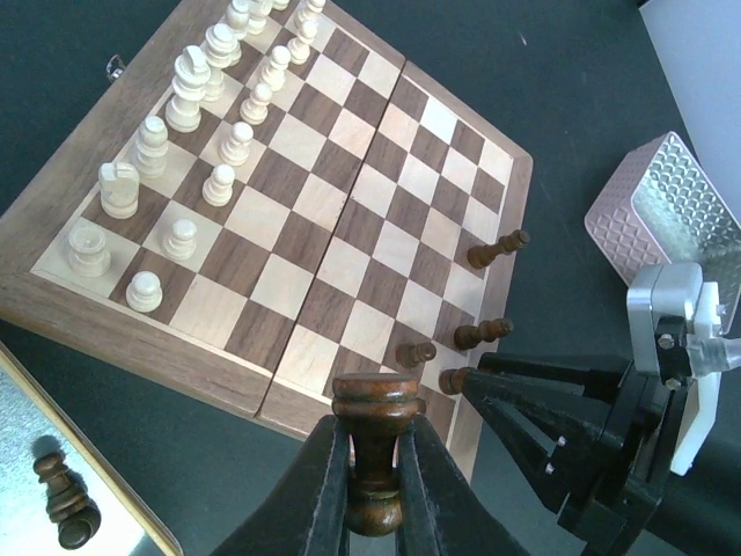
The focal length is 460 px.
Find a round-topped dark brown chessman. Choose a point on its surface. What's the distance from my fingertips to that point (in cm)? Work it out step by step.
Where the fingertips would meet: pixel (375, 437), depth ≈ 9.6 cm
Round-topped dark brown chessman: pixel (479, 255), depth ≈ 32.5 cm
Forward = object depth - fingertip depth = 32.5 - 9.6 = 22.9 cm
Right of the fingertips ≈ 7.6 cm
Down from the fingertips ≈ -5.1 cm
Total distance = sqrt(forward^2 + right^2 + down^2) = sqrt(22.9^2 + 7.6^2 + (-5.1)^2) = 24.7 cm
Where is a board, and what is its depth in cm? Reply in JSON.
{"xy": [372, 178], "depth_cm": 30.8}
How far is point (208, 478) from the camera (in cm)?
23.6
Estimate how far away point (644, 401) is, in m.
0.21
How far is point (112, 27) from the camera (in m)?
0.27
